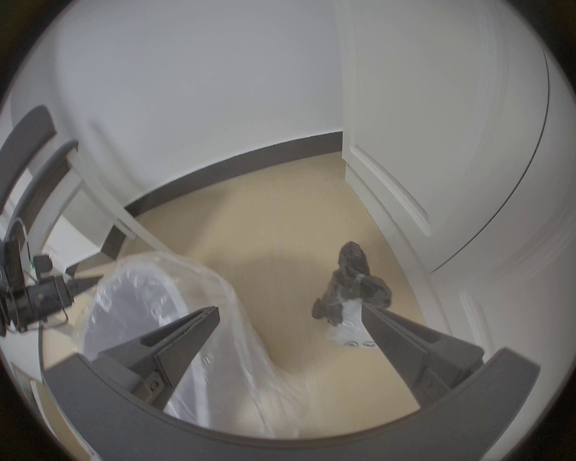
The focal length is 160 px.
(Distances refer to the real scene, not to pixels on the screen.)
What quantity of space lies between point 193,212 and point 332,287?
0.576 metres

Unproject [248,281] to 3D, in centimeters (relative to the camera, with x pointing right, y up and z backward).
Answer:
(-9.4, -11.8, -35.2)

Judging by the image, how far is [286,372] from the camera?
22.5cm

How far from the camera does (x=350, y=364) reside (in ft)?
0.708

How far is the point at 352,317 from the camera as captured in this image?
0.674 ft

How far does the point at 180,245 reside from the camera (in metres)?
0.463

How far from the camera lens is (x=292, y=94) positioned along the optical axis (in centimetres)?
42.7

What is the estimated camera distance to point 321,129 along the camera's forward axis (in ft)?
1.789

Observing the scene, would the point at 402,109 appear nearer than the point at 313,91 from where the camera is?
Yes

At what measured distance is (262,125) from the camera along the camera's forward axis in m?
0.499

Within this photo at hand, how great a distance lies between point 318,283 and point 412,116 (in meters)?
0.343

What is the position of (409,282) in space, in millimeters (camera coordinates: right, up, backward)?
(262, -110, -274)

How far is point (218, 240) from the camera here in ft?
1.460

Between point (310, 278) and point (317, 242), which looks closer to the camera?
point (310, 278)

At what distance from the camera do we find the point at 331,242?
1.237ft

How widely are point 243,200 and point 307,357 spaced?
0.495m

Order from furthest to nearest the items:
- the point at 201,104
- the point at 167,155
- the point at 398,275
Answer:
the point at 167,155
the point at 201,104
the point at 398,275

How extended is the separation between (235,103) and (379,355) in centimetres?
77.5

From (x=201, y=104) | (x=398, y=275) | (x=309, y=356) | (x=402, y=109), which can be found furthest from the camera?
(x=201, y=104)

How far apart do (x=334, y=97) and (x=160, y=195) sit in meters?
0.870

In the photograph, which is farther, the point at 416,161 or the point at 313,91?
the point at 313,91

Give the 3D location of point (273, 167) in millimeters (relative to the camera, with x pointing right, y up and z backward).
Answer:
(-64, 272, -635)

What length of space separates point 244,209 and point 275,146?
292 mm
